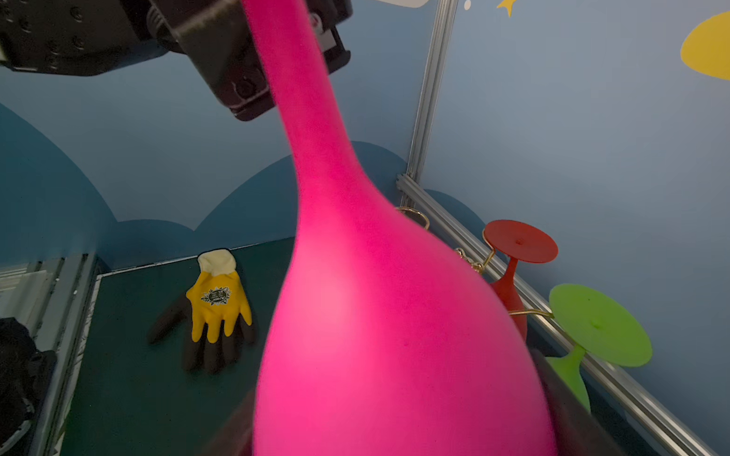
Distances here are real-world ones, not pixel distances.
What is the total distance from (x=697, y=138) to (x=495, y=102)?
1.118ft

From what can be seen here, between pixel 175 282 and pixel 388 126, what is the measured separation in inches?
22.08

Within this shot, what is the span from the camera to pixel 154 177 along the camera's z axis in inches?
25.89

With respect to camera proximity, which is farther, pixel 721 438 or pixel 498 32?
pixel 498 32

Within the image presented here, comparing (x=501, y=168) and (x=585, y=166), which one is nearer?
(x=585, y=166)

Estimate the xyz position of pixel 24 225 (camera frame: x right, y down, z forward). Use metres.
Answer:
(-0.589, -0.011, 0.624)

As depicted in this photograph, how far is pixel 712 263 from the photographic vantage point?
0.373 metres

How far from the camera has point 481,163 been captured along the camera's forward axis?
2.274 feet

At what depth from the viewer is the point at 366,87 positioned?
2.385 ft

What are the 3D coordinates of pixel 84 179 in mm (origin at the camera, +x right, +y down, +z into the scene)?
(-497, -86, 618)

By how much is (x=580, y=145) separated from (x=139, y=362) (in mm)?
763

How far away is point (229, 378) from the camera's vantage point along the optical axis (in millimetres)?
95

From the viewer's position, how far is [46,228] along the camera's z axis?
25.23 inches

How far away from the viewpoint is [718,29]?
0.312 m

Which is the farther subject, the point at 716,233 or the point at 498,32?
the point at 498,32

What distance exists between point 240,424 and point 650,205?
56.6 centimetres

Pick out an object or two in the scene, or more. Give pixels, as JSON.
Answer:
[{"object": "green glass", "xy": [598, 327]}, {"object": "red glass", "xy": [521, 245]}]

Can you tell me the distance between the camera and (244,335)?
0.566 meters
